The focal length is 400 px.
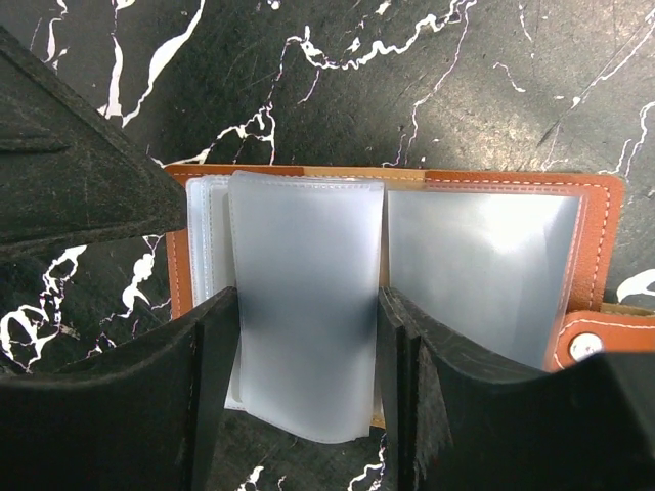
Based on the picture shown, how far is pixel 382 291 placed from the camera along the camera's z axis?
14.0 centimetres

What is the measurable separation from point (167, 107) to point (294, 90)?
0.052m

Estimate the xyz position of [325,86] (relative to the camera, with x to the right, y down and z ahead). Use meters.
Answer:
(-0.001, -0.058, 0.143)

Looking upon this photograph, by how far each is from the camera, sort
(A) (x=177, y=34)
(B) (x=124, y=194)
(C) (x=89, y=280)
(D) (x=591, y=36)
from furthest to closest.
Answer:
1. (C) (x=89, y=280)
2. (A) (x=177, y=34)
3. (D) (x=591, y=36)
4. (B) (x=124, y=194)

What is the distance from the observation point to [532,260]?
12.8 centimetres

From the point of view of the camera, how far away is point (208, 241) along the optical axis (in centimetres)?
15.1

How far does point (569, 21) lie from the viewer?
0.124 metres

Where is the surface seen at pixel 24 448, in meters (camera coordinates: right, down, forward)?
(-0.035, 0.023, 0.046)

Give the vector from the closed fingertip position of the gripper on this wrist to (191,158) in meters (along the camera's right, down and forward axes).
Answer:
(-0.046, -0.053, 0.009)

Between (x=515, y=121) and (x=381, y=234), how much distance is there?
0.058 meters

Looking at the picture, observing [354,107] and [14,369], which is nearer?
[354,107]

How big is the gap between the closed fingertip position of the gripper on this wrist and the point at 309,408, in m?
0.044

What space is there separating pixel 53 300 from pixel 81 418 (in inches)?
6.70

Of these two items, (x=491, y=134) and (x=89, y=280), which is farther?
(x=89, y=280)

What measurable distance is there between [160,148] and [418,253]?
0.109 metres

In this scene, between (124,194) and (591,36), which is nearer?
(124,194)

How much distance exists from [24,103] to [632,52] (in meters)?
0.165

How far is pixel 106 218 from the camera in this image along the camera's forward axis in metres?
0.101

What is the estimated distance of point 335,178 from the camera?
14.2 centimetres

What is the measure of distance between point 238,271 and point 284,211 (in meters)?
0.029

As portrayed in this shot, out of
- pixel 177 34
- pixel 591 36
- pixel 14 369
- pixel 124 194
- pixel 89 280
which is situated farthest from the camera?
pixel 14 369

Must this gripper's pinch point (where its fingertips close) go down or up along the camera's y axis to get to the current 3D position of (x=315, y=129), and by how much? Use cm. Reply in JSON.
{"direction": "up", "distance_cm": 6.0}

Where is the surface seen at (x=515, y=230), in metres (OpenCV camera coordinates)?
(0.060, -0.006, 0.128)

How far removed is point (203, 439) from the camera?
9.8 cm

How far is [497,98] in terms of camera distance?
13.2cm

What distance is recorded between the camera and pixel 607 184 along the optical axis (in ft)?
0.424

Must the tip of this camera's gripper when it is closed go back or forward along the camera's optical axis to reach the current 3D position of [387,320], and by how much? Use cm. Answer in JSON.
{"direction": "back", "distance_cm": 2.5}
